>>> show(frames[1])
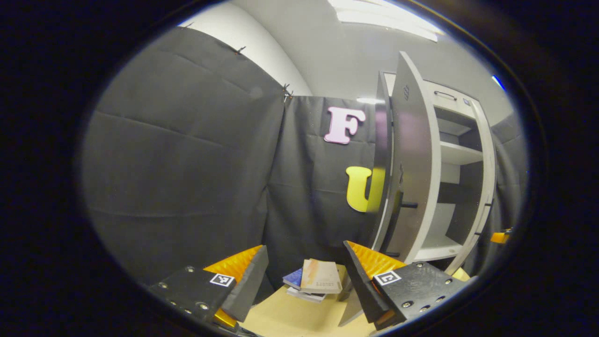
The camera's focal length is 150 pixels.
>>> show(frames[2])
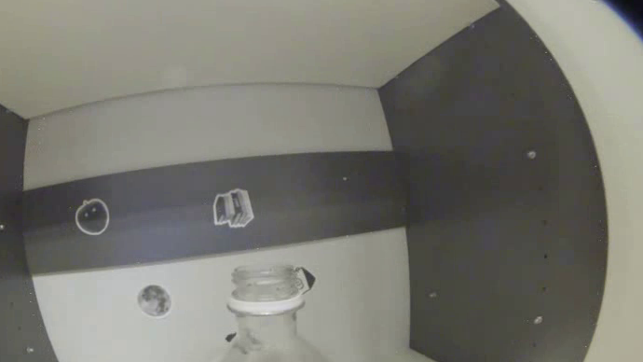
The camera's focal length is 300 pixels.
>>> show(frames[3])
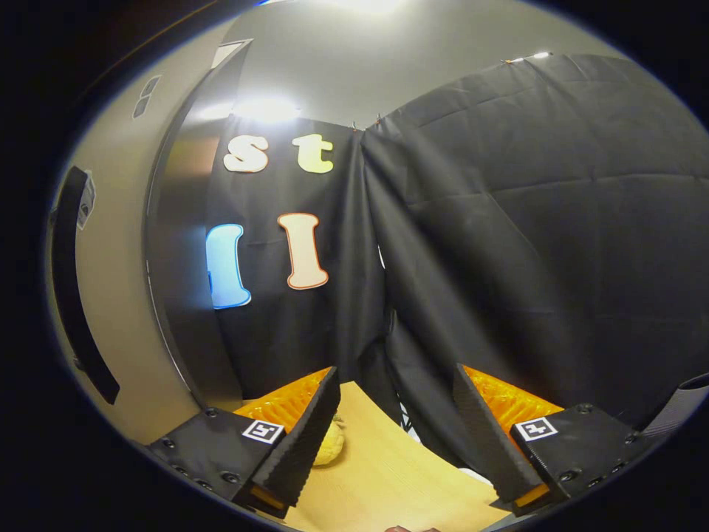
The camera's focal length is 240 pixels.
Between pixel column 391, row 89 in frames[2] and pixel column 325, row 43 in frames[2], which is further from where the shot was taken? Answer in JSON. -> {"value": "pixel column 391, row 89 in frames[2]"}
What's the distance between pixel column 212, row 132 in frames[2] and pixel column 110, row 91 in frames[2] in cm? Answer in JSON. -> {"value_cm": 14.6}
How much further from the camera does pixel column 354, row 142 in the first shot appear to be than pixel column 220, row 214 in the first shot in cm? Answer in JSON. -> {"value_cm": 30.8}
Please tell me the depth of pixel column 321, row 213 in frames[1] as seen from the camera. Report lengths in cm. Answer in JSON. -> {"value_cm": 90.8}
